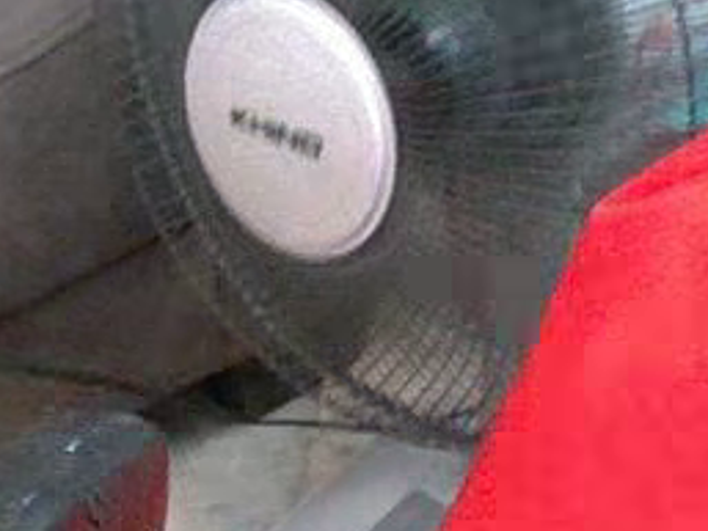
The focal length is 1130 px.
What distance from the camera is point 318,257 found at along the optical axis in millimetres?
423

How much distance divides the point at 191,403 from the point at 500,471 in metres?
0.561

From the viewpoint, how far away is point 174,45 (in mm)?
443

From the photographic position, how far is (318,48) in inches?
15.04

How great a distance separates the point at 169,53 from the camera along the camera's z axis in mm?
448

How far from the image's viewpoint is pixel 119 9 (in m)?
0.563

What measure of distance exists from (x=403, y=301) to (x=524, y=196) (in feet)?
0.203

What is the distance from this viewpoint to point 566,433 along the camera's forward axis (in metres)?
0.304

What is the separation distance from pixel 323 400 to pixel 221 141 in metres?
0.130

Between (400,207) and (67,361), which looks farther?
(67,361)

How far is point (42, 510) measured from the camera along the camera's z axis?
0.247ft

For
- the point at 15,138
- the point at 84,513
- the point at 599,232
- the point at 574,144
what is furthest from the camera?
the point at 15,138

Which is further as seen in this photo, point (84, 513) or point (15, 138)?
point (15, 138)

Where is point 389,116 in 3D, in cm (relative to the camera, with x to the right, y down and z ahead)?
(1.2, -4.9, 37.8)

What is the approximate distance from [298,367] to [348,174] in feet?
0.410

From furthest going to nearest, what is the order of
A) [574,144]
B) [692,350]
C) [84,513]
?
[574,144] > [692,350] > [84,513]

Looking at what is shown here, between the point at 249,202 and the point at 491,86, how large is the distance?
0.109 meters

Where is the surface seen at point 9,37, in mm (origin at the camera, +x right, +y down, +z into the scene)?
(-158, -104, 539)

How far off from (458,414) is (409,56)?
152 millimetres

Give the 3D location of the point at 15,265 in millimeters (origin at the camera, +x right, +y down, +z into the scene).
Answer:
(-173, 1, 587)

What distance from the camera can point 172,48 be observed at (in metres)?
0.445

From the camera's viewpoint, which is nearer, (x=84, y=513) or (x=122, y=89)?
(x=84, y=513)

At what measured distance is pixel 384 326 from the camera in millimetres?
433
